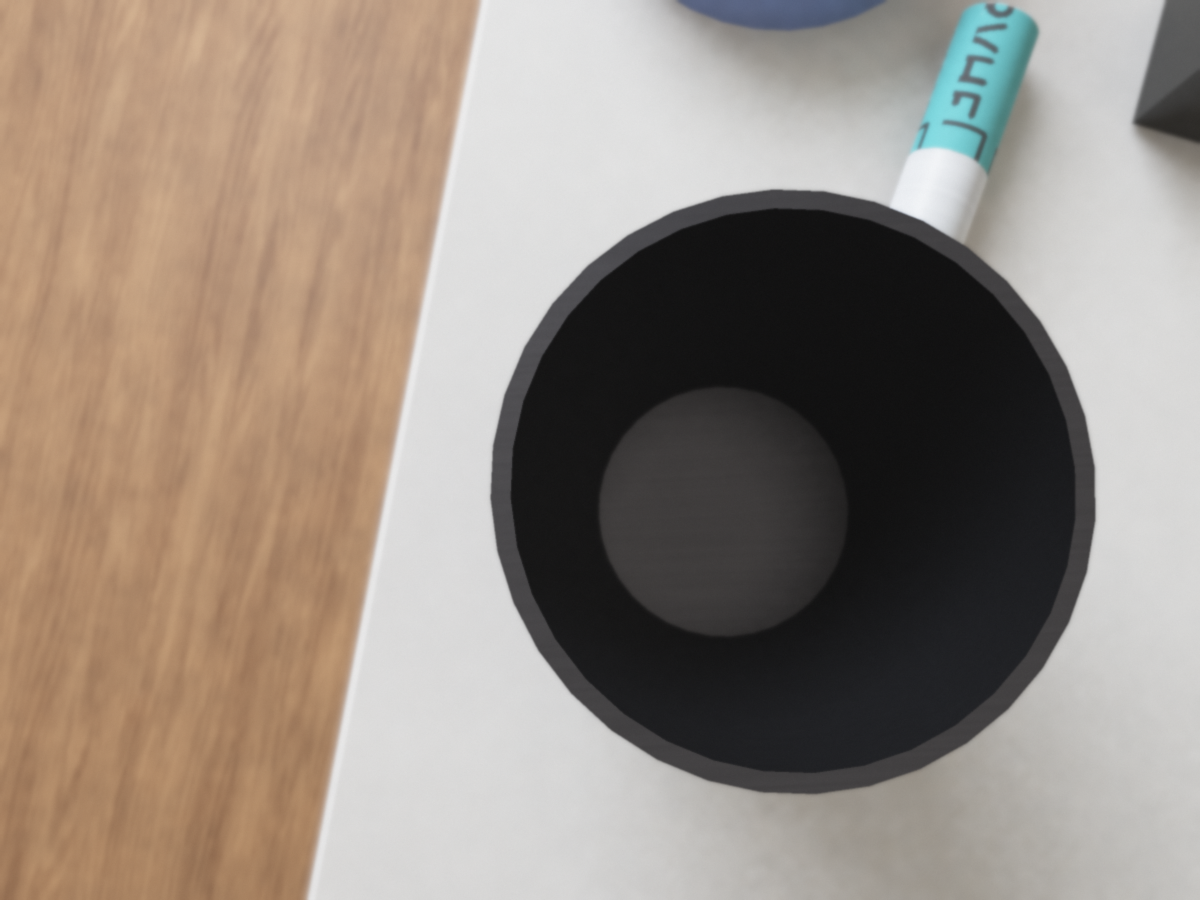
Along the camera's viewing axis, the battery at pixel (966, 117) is 24.0 centimetres out.
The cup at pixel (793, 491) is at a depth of 24.5 centimetres.
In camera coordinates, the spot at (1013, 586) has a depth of 16.9 centimetres.
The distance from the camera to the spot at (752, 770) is 15.4 centimetres.
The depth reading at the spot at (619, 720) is 15.5 centimetres.
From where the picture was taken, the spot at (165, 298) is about 116.7 centimetres away.
